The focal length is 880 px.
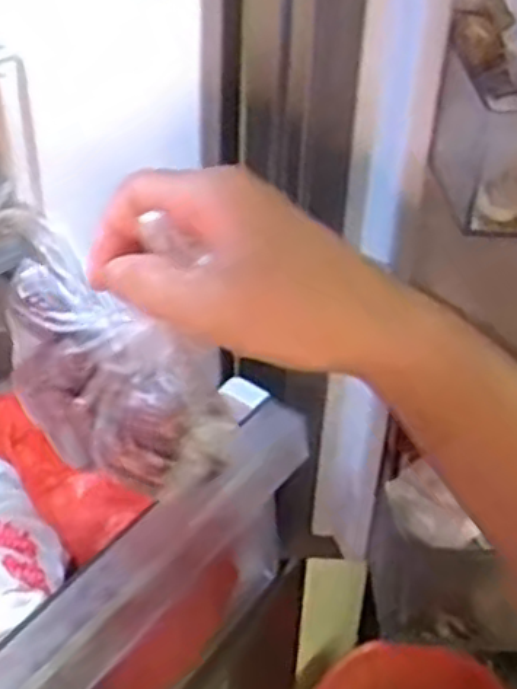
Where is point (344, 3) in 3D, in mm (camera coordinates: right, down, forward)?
(40, -160, 402)

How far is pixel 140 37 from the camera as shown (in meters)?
0.472

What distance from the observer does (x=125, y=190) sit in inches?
14.12

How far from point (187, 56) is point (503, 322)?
0.851ft

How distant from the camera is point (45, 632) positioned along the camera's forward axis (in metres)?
0.389

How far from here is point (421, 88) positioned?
1.285ft

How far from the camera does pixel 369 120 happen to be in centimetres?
42.9

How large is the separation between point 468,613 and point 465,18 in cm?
32.3

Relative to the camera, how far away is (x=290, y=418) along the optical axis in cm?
51.7

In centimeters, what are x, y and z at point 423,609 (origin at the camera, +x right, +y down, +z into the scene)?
(9.4, 15.1, 53.4)

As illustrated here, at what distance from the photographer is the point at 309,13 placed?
40.7 cm

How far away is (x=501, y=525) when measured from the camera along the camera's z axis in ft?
1.220

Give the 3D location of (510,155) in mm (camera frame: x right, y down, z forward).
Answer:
(95, -73, 336)

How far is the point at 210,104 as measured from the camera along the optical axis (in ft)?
1.583
